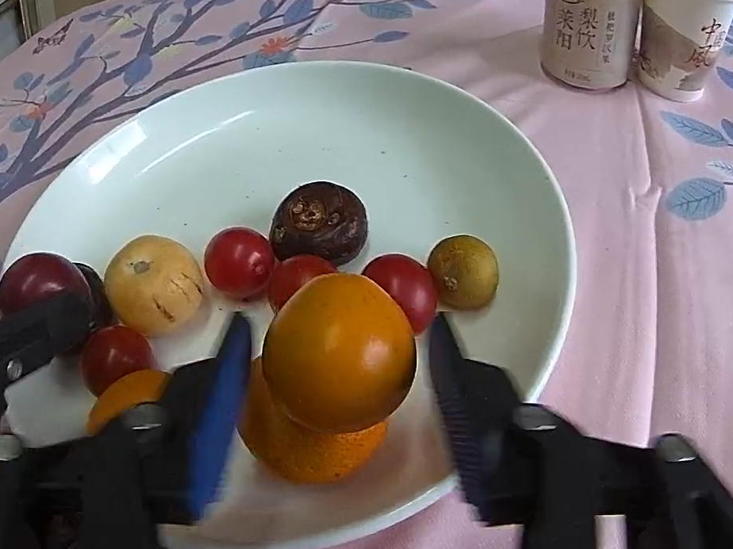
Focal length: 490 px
the orange fruit at <340, 356> width, estimated (inches) = 1.4
nearer the camera, the orange fruit at <340, 356> or the white plate = orange fruit
